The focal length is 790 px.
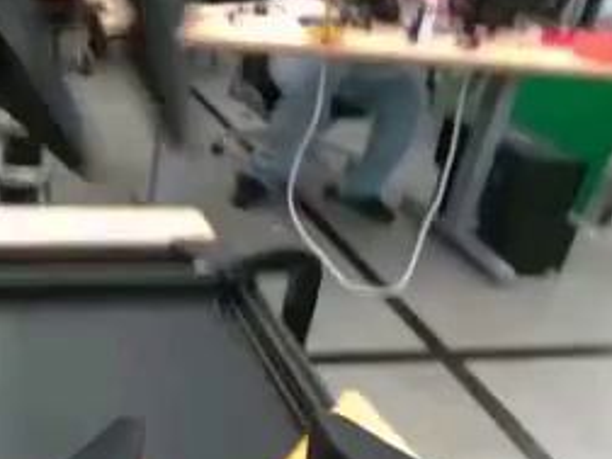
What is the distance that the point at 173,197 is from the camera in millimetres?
2685

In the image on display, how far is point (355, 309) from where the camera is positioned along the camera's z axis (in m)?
2.39

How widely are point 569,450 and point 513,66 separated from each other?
1039 mm

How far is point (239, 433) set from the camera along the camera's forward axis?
0.52 metres

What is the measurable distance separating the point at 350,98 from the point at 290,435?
7.657 feet

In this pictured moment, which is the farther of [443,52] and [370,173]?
[370,173]

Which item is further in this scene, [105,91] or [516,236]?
[105,91]

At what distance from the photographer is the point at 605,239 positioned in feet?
10.77

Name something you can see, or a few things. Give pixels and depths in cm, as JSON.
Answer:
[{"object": "desk", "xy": [465, 40], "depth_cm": 248.1}]

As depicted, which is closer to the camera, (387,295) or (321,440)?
(321,440)

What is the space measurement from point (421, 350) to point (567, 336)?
511mm

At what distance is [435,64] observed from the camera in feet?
7.50

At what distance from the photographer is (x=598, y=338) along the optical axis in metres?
2.53

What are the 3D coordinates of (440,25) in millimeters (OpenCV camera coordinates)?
(375, -594, 2511)

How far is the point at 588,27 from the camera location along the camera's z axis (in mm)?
3355

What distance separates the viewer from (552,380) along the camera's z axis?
89.51 inches

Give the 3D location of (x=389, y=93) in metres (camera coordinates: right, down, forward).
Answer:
(0.261, -0.452, 2.826)

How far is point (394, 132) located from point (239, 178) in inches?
22.27
